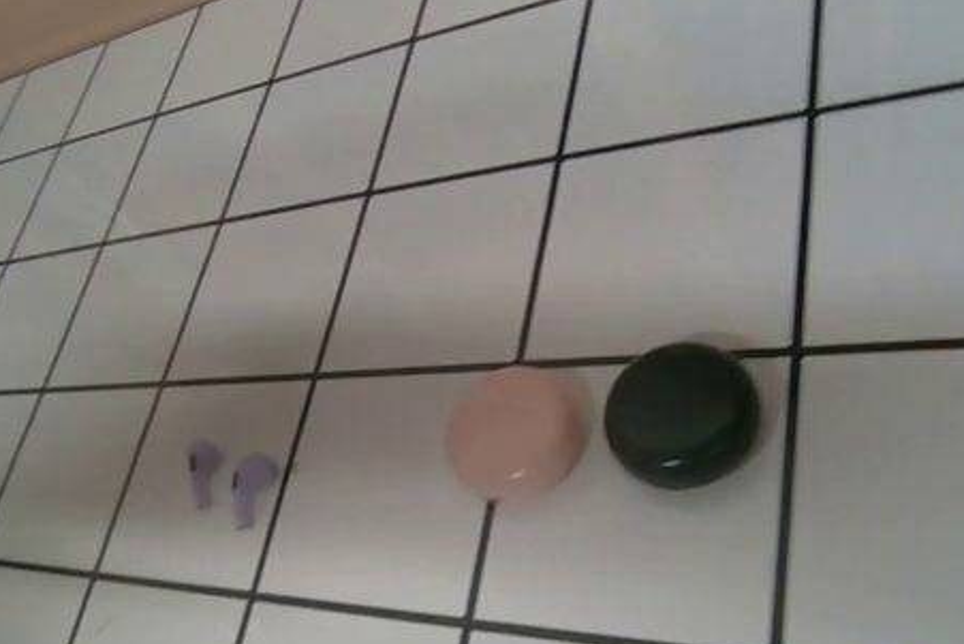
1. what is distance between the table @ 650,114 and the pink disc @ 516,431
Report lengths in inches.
6.1 in.
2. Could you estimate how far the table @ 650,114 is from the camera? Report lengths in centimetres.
34.5 cm.
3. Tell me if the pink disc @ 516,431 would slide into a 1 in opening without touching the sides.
No.
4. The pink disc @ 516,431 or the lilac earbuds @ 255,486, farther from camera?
The lilac earbuds.
